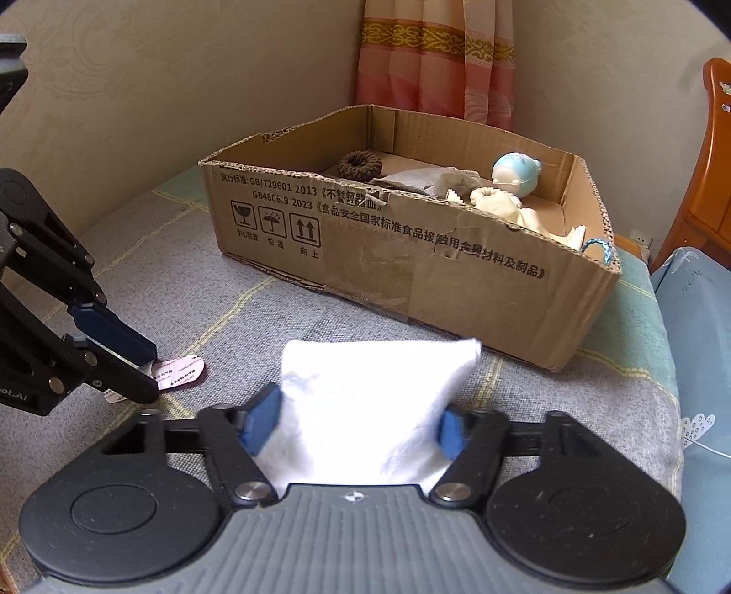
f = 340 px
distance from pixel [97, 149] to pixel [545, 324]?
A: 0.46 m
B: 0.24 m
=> A
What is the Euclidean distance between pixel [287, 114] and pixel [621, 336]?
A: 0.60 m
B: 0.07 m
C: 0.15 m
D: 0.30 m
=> A
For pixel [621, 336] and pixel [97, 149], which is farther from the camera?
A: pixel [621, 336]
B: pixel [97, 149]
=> B
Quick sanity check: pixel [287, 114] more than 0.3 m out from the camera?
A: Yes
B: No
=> A
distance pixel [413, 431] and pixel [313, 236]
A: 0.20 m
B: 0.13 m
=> B
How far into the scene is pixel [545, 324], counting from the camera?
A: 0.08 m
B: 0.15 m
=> B
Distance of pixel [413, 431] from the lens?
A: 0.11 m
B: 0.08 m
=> A
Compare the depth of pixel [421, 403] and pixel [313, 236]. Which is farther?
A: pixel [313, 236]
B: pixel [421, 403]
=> A
